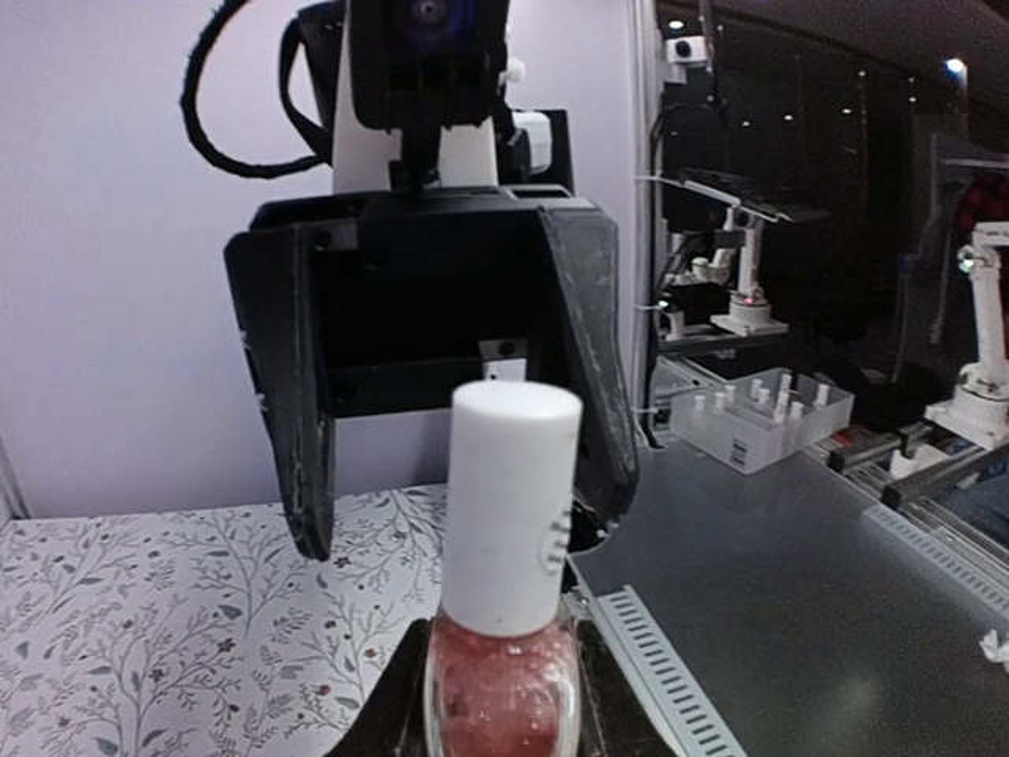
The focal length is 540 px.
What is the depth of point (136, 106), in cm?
51.4
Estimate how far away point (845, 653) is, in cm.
35.7
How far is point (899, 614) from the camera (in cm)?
38.2
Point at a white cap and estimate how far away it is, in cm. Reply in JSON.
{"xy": [513, 426], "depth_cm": 5.9}
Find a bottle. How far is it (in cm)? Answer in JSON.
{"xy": [502, 697], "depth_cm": 6.1}
